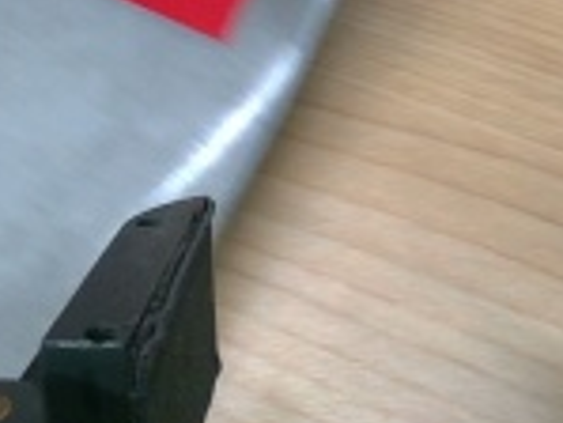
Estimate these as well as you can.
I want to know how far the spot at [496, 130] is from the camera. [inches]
approximately 5.7 inches
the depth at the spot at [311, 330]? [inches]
approximately 5.1 inches
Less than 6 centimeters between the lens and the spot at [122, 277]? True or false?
false
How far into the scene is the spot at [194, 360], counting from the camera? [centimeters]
approximately 8.7 centimeters
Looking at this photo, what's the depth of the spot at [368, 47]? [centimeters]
approximately 15.7 centimeters
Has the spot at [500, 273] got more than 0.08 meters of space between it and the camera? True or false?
true
